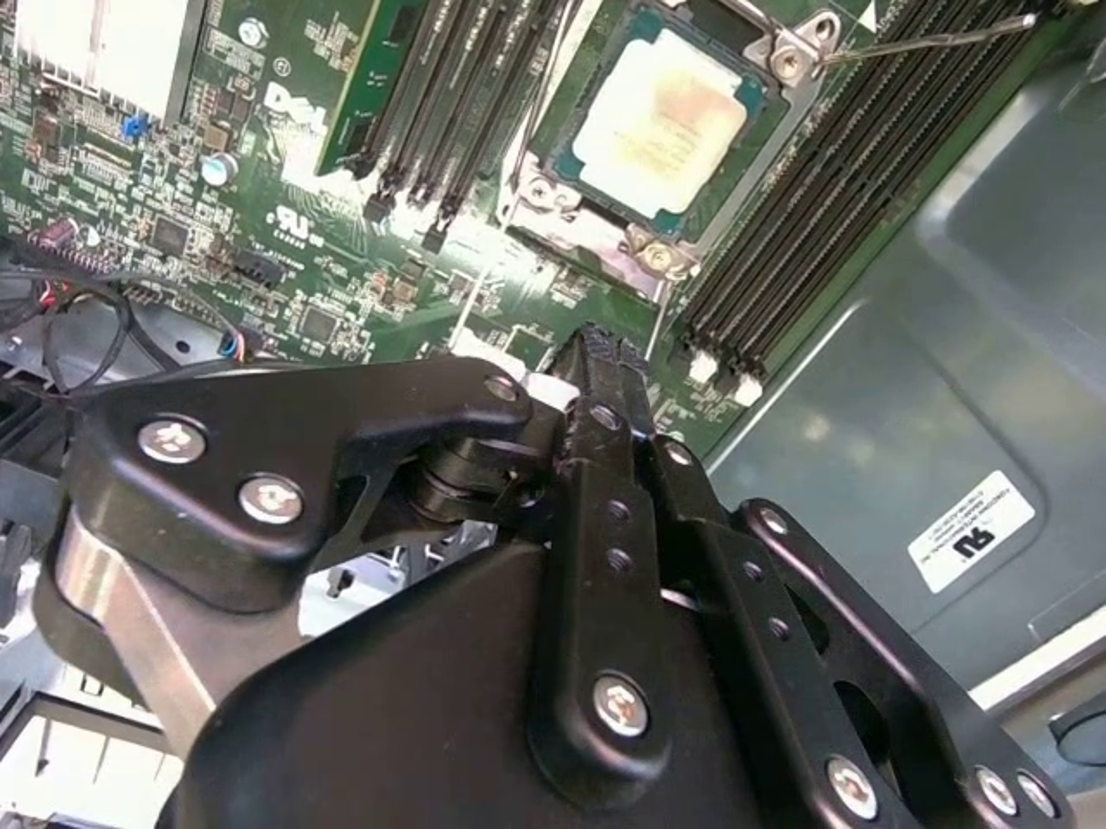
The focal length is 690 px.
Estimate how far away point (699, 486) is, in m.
0.121
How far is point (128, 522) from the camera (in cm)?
6.5
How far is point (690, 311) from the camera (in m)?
0.248
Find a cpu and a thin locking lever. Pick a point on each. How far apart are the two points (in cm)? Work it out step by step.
Cpu: at (666, 111), depth ≈ 20.6 cm
Thin locking lever: at (961, 37), depth ≈ 19.5 cm
Difference across the image ≈ 8.5 cm
Depth difference = 20.6 - 19.5 = 1.1 cm
Total distance = √(difference across the image² + depth difference²) = √(8.5² + 1.1²) = 8.6 cm
